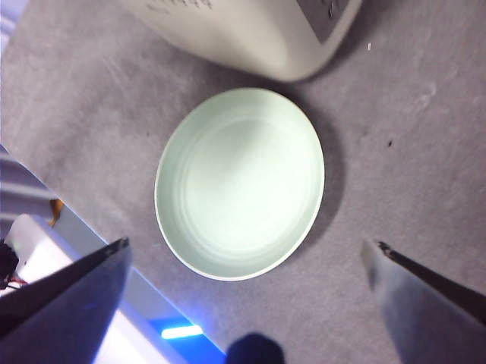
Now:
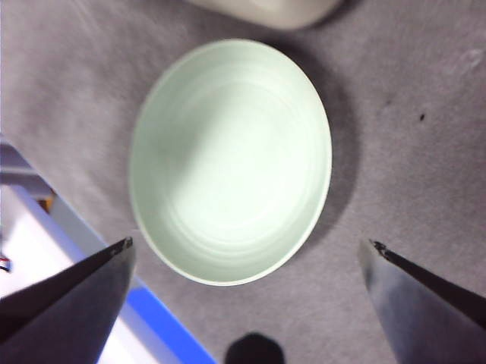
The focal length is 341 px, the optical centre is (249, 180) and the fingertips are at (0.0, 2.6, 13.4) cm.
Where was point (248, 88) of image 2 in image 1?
[258, 124]
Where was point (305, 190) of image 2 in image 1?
[303, 201]
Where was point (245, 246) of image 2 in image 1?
[254, 250]
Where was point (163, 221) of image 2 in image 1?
[183, 234]
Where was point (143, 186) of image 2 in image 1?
[167, 205]
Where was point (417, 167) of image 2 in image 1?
[388, 179]
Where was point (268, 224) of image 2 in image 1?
[273, 230]
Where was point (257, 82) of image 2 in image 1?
[265, 119]
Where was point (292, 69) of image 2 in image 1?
[293, 109]
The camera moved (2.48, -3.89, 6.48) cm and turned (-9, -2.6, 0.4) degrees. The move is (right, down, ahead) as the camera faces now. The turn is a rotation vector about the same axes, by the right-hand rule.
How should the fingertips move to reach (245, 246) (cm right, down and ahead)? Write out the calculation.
Match in image 1: (254, 250)
Lens distortion: small
With the camera's turn undone = (254, 250) rotated by (9, 2.6, -0.4) degrees = (270, 195)
Shift in y = 195 - 246 = -51 px
Pixels from centre = 195 - 180 = 15 px
Depth = (focal length · move down - pixels from centre · move ahead) / shift = (341 · (-3.89) - 15 · 6.48) / (-51) = (-1326.49 - 97.2) / (-51) = -1423.69 / (-51) = 27.9 cm
Right of the camera = (x - centre x) · depth / focal length = (245 - 249) · 27.9 / 341 = -0.3 cm
Down from the camera = (y - centre y) · depth / focal length = (246 - 180) · 27.9 / 341 = 5.4 cm
From the fingertips = (right, down, depth) - fingertips = (-0.3, 5.4, 27.9) - (0.0, 2.6, 13.4) = (-0.3, 2.8, 14.5) cm
Between the fingers? no
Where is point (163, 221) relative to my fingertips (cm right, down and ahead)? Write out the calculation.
Match in image 1: (183, 234)
Lens distortion: small
With the camera's turn undone = (183, 234) rotated by (9, 2.6, -0.4) degrees = (200, 180)
Shift in y = 180 - 221 = -41 px
Pixels from centre = 180 - 180 = 0 px
Depth = (focal length · move down - pixels from centre · move ahead) / shift = (341 · (-3.89) - 0 · 6.48) / (-41) = (-1326.49 - 0) / (-41) = -1326.49 / (-41) = 32.4 cm
Right of the camera = (x - centre x) · depth / focal length = (163 - 249) · 32.4 / 341 = -8.2 cm
Down from the camera = (y - centre y) · depth / focal length = (221 - 180) · 32.4 / 341 = 3.9 cm
From the fingertips = (right, down, depth) - fingertips = (-8.2, 3.9, 32.4) - (0.0, 2.6, 13.4) = (-8.2, 1.3, 19.0) cm
Between the fingers? no
